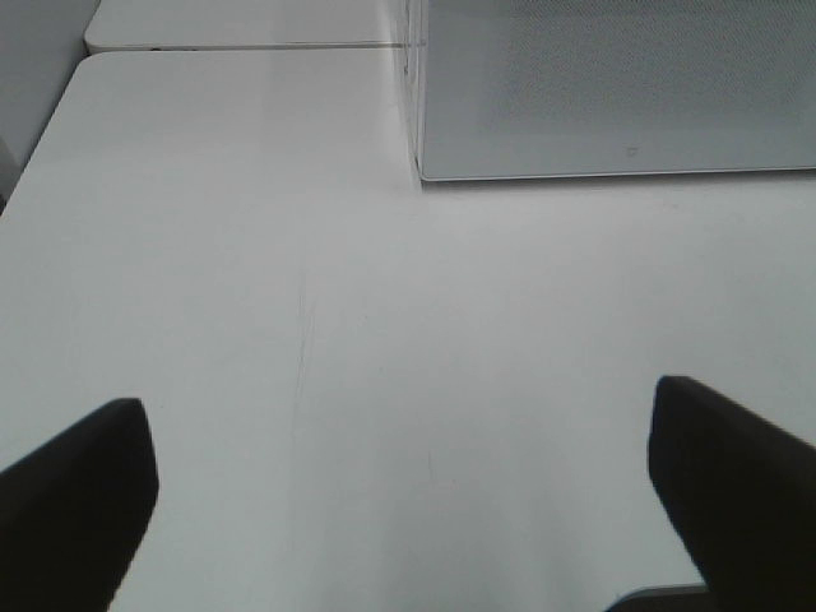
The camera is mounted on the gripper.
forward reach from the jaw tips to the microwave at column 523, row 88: 14.8 inches
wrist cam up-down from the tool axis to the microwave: 1.5 inches up
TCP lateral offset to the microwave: 3.6 inches to the right
